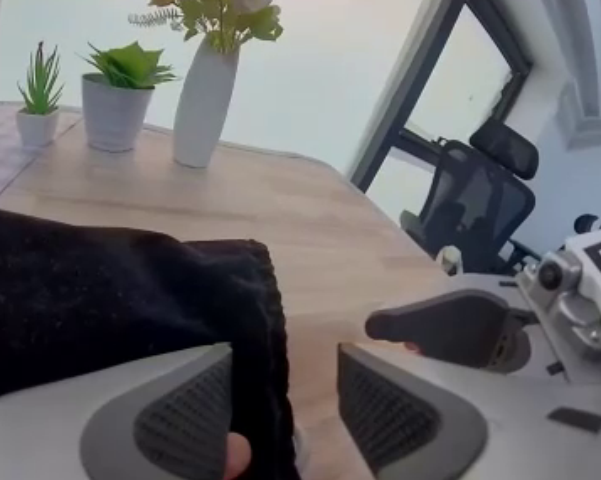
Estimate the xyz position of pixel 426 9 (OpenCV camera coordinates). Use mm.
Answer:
(576, -1010, 809)

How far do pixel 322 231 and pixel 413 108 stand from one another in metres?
1.024

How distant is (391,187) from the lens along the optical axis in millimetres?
1417

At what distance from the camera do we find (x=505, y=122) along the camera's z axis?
1.363m

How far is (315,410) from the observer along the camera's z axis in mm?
164

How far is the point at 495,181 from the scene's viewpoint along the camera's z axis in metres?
0.981

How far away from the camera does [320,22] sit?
0.752m

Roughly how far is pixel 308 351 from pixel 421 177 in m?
1.546

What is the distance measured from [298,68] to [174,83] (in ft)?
1.517

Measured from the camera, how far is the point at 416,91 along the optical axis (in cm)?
98.7

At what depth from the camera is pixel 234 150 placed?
19.83 inches

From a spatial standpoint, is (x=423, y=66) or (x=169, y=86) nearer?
(x=169, y=86)

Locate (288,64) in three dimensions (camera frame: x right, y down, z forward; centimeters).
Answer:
(-4.0, -65.3, 82.2)

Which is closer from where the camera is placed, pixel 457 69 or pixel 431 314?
pixel 431 314

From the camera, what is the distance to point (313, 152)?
1117 millimetres

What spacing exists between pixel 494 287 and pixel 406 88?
1123 mm

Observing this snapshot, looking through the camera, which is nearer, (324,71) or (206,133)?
(206,133)

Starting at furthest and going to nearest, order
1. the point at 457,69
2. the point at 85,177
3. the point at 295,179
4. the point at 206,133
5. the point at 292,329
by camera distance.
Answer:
the point at 457,69, the point at 295,179, the point at 206,133, the point at 85,177, the point at 292,329

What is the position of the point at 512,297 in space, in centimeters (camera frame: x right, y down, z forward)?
(14.2, 4.0, 14.2)

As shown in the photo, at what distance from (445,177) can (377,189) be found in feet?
1.324

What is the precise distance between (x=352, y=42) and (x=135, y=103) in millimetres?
936

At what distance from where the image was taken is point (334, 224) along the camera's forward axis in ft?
1.333

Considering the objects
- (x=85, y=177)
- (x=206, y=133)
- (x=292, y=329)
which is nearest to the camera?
(x=292, y=329)
